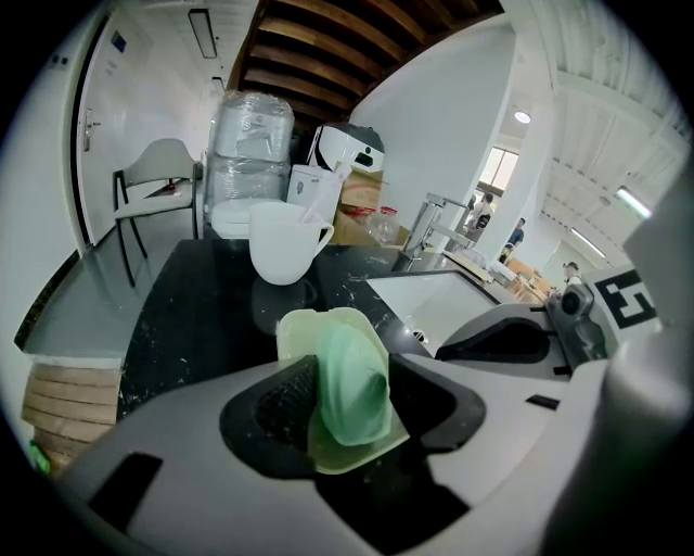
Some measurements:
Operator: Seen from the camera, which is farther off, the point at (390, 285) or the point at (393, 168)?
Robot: The point at (393, 168).
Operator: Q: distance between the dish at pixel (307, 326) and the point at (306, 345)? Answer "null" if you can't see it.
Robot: The distance is about 2.0 cm.
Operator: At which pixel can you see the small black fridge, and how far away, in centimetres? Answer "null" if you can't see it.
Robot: null
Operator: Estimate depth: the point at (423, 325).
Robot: Somewhere near 46.0 cm.
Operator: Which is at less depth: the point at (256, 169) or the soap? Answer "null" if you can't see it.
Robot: It's the soap.
